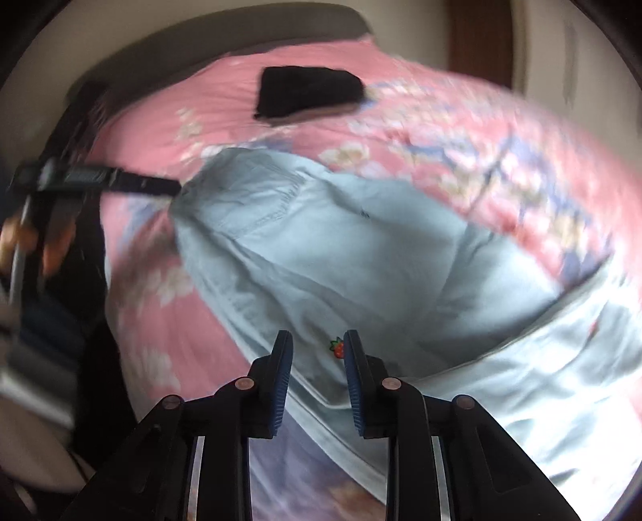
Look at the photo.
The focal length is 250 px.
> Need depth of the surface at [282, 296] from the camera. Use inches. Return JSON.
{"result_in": 7.1}
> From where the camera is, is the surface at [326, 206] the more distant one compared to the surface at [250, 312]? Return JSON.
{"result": true}
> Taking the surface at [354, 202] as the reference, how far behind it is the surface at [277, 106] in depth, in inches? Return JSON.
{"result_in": 9.3}
